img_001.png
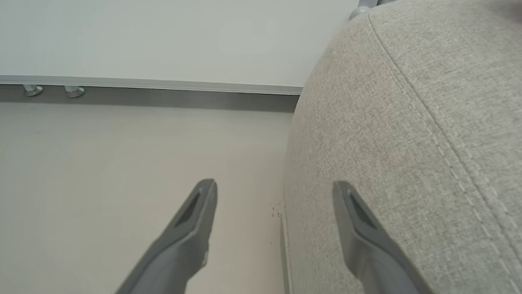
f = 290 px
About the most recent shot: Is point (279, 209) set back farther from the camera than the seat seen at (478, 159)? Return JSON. {"result": true}
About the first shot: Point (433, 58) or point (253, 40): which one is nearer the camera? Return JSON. {"result": "point (433, 58)"}
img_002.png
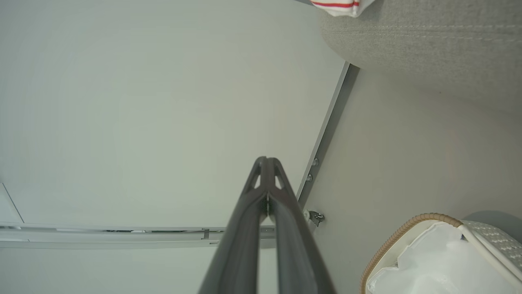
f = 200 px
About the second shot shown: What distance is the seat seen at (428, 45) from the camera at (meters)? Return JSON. {"result_m": 0.18}
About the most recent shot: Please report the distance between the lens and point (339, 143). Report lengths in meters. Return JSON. {"result_m": 0.84}
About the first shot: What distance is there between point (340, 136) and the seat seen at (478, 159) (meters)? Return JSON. {"result_m": 0.08}
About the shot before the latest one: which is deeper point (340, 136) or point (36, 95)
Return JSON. {"result": "point (36, 95)"}
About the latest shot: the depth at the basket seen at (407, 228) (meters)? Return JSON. {"result_m": 0.37}
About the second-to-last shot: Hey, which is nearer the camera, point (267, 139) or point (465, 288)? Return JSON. {"result": "point (465, 288)"}
